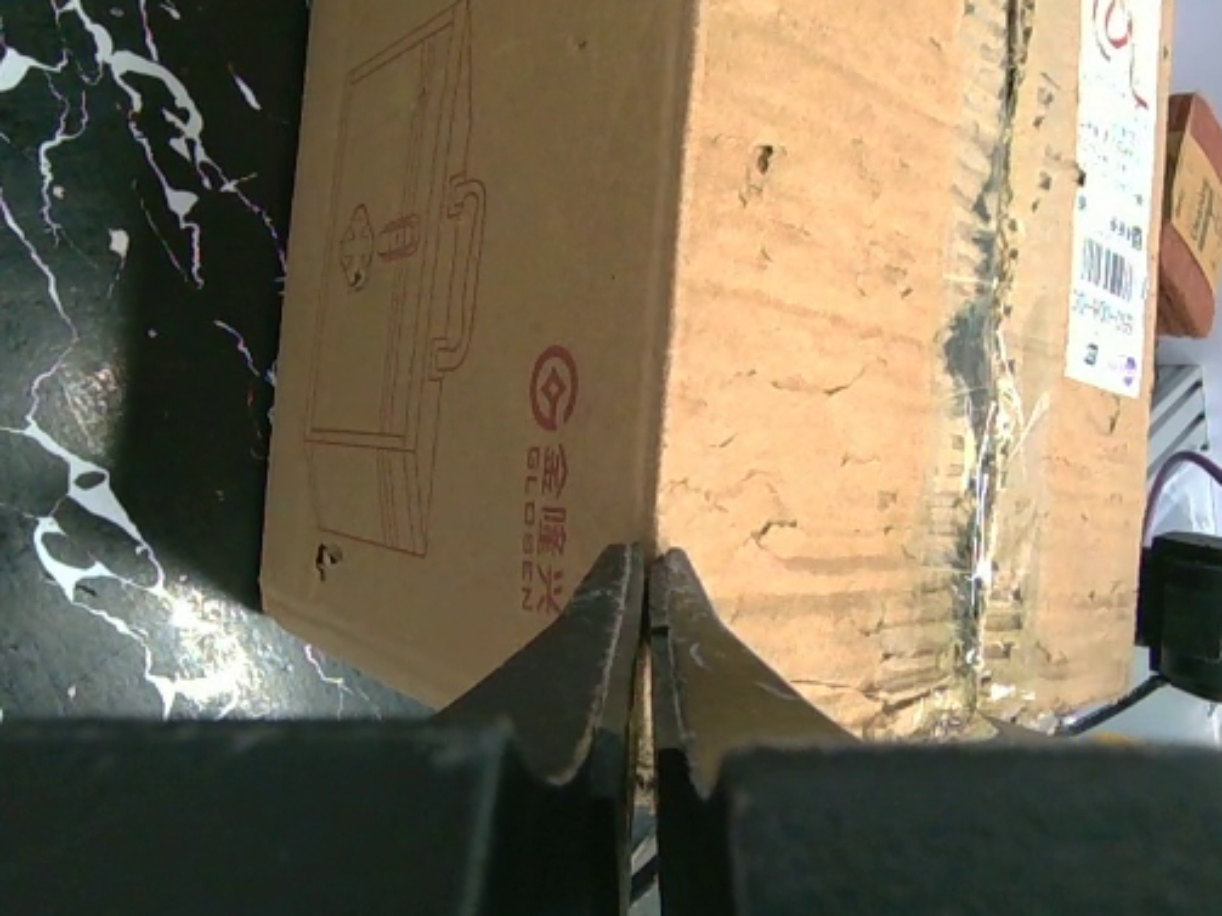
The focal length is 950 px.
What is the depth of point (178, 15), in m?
0.269
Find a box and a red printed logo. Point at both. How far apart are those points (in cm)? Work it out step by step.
Box: at (686, 181), depth ≈ 14.7 cm
Red printed logo: at (557, 380), depth ≈ 16.3 cm
Gap in the image plane ≈ 3.7 cm
Depth gap = 16.3 − 14.7 = 1.6 cm
Distance = √(gap in the image plane² + depth gap²) = √(3.7² + 1.6²) = 4.0 cm
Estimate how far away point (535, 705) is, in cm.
8.3
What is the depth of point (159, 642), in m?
0.270
